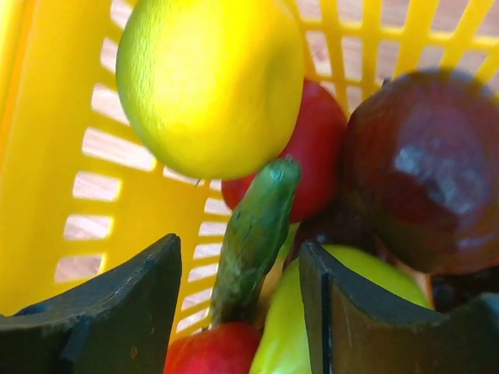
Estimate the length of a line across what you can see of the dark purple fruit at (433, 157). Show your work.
Real span ≈ 7.9 cm
Opposite edges: (423, 71), (448, 273)
Span in pixels = √((448 − 423)² + (273 − 71)²) = 204 px
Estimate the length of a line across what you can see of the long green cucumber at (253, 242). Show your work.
Real span ≈ 2.5 cm
Opposite edges: (225, 235), (279, 249)
Span in pixels = √((279 − 225)² + (249 − 235)²) = 56 px
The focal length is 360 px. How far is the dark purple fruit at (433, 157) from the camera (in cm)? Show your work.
Depth = focal length × real span / span in pixels = 360 × 7.9 / 204 = 13.9 cm
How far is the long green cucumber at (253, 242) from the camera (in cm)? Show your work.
Depth = focal length × real span / span in pixels = 360 × 2.5 / 56 = 16.1 cm
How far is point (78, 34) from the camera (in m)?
0.110
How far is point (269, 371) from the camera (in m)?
0.150
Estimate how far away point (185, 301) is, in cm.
21.1
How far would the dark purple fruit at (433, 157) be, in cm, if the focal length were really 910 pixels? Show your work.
Depth = focal length × real span / span in pixels = 910 × 7.9 / 204 = 35.2 cm
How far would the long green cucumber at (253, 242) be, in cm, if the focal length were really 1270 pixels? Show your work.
Depth = focal length × real span / span in pixels = 1270 × 2.5 / 56 = 56.7 cm
